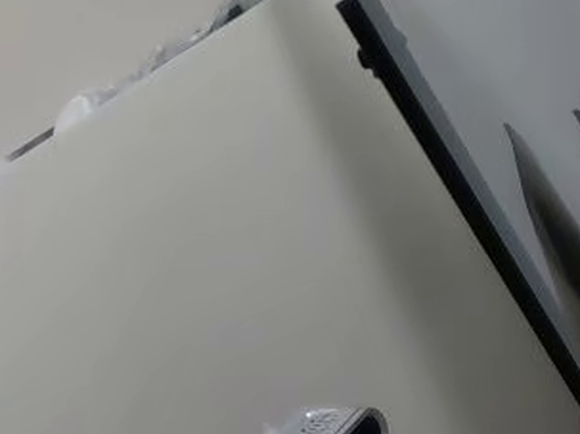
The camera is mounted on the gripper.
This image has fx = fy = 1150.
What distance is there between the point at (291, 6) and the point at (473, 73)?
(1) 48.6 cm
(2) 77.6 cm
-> 1
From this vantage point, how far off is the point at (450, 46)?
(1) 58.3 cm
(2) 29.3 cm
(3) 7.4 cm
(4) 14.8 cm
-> 1
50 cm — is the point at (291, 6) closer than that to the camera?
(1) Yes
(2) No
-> 2
